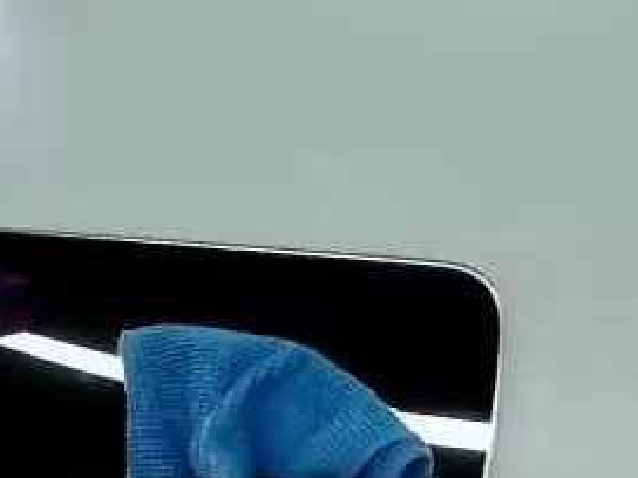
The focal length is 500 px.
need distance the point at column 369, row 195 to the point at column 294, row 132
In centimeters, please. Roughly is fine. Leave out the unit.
4
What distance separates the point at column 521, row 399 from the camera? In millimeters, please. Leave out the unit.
132
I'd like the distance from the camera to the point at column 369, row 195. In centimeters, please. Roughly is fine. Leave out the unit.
18
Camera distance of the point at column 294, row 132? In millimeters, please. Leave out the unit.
198
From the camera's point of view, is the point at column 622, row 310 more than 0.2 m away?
no
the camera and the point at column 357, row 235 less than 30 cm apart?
yes
